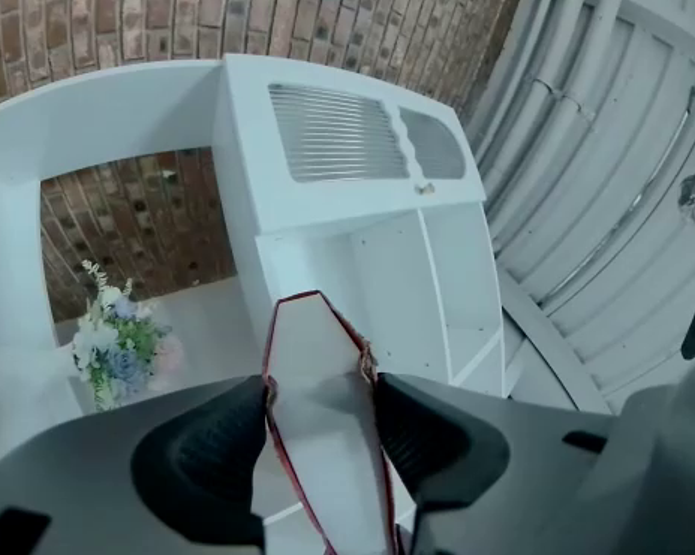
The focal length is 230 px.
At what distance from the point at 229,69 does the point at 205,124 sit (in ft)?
0.73

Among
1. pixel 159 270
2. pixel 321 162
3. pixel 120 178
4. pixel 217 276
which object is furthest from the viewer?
pixel 217 276

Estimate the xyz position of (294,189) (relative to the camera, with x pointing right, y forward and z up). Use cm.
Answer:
(-7.0, 28.6, 12.0)

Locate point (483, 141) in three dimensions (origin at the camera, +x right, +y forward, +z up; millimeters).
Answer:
(802, 1103, 773)

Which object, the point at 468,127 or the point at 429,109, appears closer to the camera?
the point at 429,109

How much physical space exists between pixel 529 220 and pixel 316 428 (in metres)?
1.86

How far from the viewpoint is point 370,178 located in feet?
1.21

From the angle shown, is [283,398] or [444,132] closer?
[283,398]

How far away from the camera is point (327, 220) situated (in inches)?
12.47

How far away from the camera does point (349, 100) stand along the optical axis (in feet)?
1.20

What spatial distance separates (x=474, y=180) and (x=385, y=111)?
374mm

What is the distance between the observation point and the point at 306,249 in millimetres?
583

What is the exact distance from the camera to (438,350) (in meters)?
0.48

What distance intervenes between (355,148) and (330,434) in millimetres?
405

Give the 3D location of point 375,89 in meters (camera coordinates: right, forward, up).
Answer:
(0.070, 0.403, 0.406)

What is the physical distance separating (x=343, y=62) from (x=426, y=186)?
51.7 cm

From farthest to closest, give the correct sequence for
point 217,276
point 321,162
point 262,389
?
point 217,276
point 321,162
point 262,389

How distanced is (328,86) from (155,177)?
0.57 m

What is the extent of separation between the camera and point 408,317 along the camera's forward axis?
0.53 m

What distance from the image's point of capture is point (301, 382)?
0.09m

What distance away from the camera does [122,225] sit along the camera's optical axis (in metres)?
0.53

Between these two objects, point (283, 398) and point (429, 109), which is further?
point (429, 109)

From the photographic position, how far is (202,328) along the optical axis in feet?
2.69
